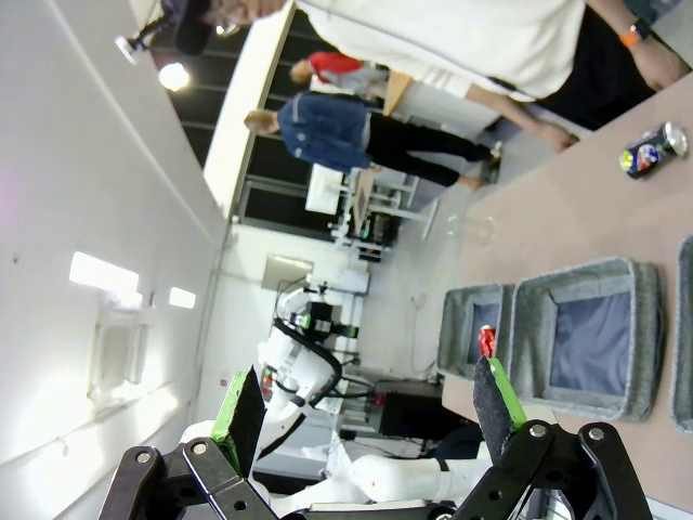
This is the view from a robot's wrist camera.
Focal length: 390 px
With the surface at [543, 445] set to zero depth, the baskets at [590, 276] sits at 0.5 m.
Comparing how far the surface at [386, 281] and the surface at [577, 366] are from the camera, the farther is the surface at [386, 281].
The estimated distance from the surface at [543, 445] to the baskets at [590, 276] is 0.6 m.
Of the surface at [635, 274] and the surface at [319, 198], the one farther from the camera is the surface at [319, 198].
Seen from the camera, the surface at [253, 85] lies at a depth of 5.3 m.
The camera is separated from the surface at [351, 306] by 6.3 m.
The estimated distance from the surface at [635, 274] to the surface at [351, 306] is 5.9 m.
